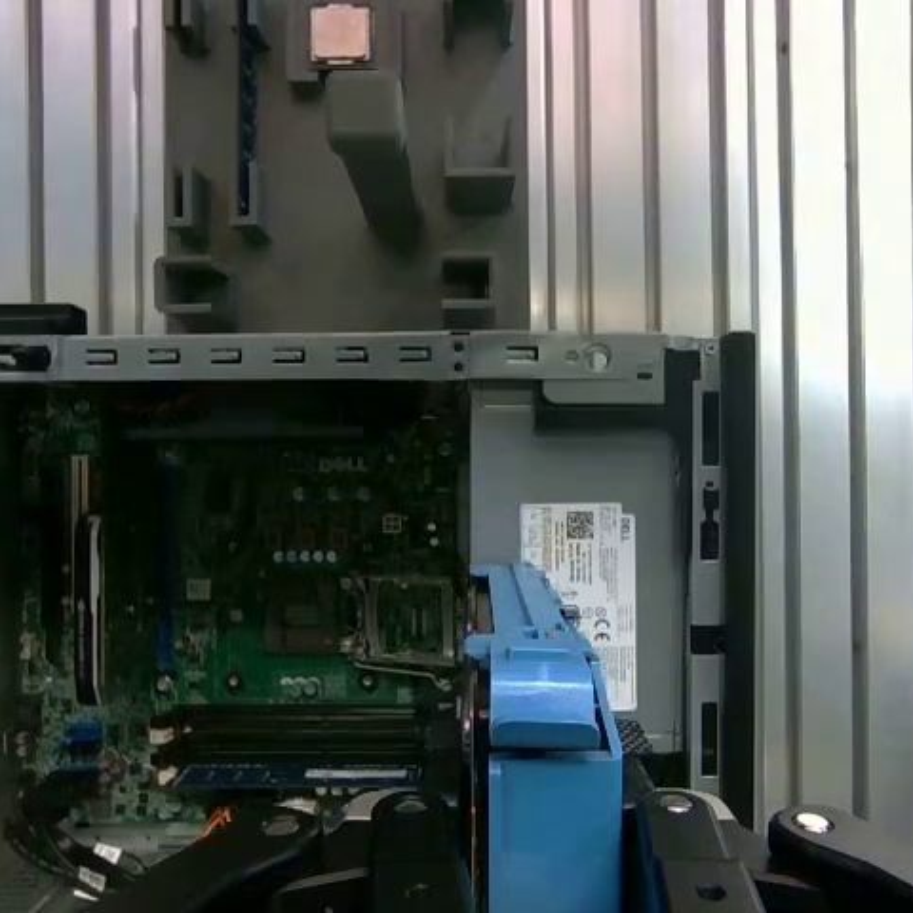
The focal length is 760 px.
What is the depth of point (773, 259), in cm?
44.2
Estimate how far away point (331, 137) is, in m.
0.295
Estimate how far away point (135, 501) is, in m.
0.380
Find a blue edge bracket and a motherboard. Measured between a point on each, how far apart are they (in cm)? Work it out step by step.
Blue edge bracket: at (554, 742), depth ~ 12.1 cm
Motherboard: at (246, 575), depth ~ 41.8 cm
Difference in the image plane ~ 14.3 cm
Depth difference = 41.8 - 12.1 = 29.7 cm
Total distance = sqrt(difference in the image plane**2 + depth difference**2) = sqrt(14.3**2 + 29.7**2) = 33.0 cm
